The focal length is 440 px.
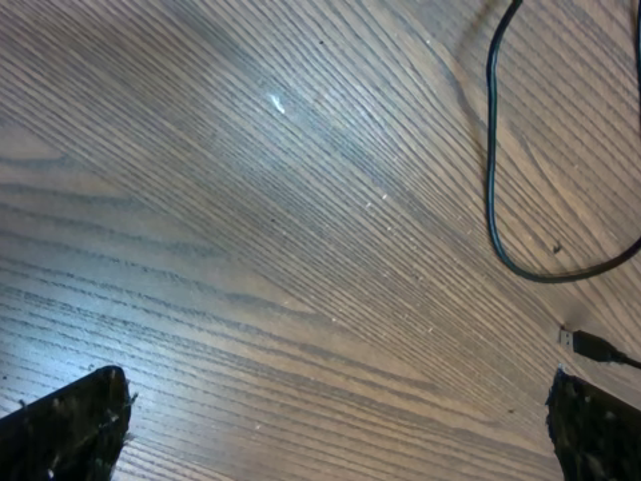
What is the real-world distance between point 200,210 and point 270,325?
0.255 feet

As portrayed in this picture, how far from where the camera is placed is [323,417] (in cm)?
28.2

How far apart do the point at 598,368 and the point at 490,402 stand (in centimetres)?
10.3

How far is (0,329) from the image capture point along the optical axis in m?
0.221

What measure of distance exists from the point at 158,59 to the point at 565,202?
262 mm

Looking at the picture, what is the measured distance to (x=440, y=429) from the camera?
0.311 m

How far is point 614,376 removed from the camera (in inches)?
13.58

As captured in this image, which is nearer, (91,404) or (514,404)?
(91,404)

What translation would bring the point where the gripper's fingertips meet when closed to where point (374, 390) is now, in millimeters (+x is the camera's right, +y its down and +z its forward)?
(32, 66, 192)

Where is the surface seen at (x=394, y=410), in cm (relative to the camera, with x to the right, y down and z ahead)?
(5.1, 11.7, 29.6)

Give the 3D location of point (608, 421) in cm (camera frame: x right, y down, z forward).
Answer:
(5.1, 3.2, 7.3)

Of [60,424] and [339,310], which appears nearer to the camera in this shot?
[60,424]

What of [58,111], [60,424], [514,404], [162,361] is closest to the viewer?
[60,424]

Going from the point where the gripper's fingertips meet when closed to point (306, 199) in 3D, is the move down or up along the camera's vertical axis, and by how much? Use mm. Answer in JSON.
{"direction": "up", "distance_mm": 56}

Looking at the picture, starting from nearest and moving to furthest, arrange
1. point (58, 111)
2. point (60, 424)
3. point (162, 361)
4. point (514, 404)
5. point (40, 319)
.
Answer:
point (60, 424) < point (58, 111) < point (40, 319) < point (162, 361) < point (514, 404)

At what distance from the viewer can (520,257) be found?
0.944ft

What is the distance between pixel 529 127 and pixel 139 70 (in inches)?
8.75

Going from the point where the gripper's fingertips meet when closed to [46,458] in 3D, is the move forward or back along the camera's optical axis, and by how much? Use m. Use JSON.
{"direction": "back", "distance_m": 0.022}

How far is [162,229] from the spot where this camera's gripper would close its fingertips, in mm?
162

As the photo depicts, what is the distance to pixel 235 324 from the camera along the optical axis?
25.0cm

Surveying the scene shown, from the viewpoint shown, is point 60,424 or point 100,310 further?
point 100,310

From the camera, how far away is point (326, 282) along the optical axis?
0.257m

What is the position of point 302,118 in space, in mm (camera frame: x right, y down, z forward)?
(-9, -64, 229)

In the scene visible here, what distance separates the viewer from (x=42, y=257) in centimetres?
21.7

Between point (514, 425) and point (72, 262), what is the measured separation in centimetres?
32.5

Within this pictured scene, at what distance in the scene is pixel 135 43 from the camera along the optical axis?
20.2 centimetres

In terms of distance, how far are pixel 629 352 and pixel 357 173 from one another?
0.286 metres
